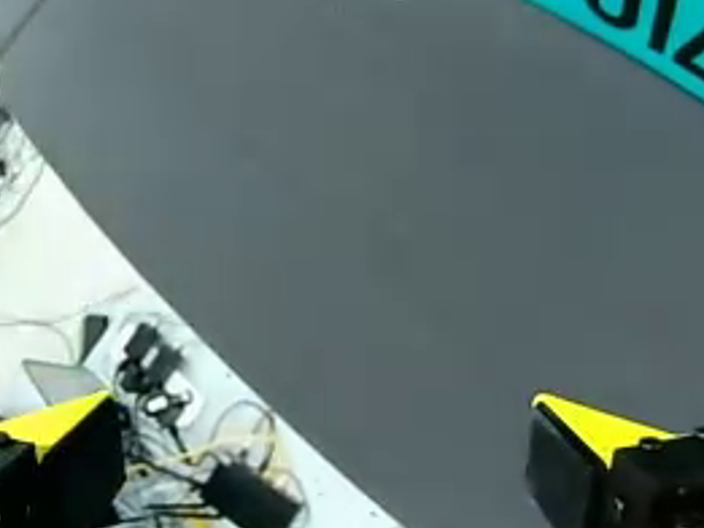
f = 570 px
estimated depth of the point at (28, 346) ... 1524 millimetres
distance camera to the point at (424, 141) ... 452 millimetres
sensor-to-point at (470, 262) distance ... 421 millimetres
